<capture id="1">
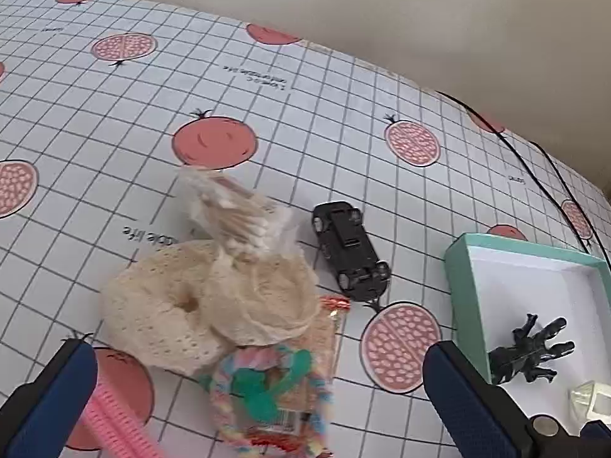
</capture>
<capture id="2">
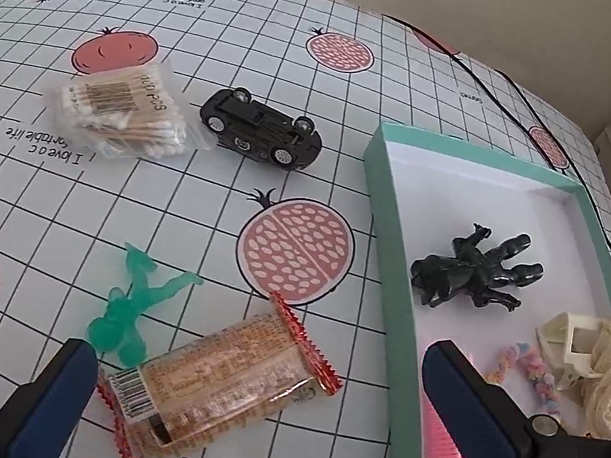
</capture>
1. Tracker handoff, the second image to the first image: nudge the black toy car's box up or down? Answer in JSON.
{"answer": "down"}
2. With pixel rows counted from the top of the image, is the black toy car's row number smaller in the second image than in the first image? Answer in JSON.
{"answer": "yes"}
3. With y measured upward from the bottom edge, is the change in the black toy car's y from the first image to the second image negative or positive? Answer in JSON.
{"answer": "positive"}
